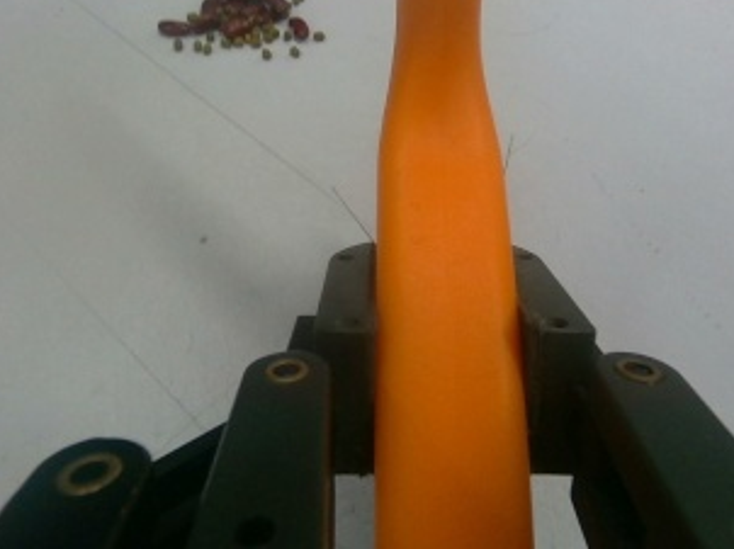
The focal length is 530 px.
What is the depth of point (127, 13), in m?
0.262
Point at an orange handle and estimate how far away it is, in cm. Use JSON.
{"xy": [453, 470], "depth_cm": 7.3}
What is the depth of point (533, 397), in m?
0.080
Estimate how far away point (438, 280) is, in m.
0.088
